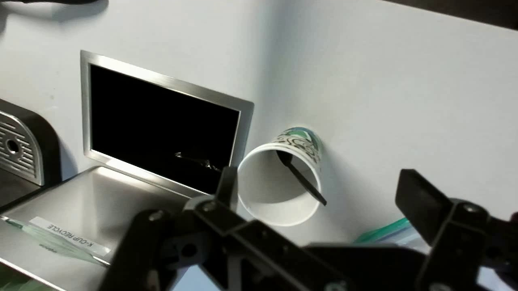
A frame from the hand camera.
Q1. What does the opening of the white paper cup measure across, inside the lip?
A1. Approx. 82 mm.

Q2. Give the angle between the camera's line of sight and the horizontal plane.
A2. Approx. 63 degrees.

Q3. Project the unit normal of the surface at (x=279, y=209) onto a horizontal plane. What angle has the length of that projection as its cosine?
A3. Approx. 5 degrees.

